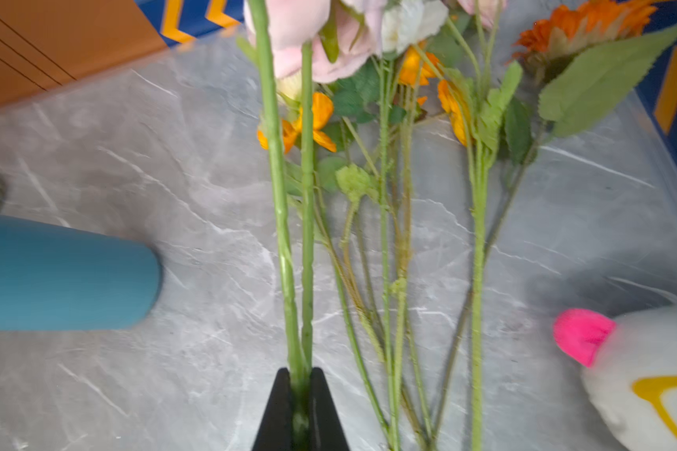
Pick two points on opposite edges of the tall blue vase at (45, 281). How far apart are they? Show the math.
Real size ≈ 8.7 cm
Opposite edges: (45, 224), (45, 329)
Apparent size = 329 - 224 = 105 px
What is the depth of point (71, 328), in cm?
25.8
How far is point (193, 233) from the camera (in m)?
0.34
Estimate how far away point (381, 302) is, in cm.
26.9
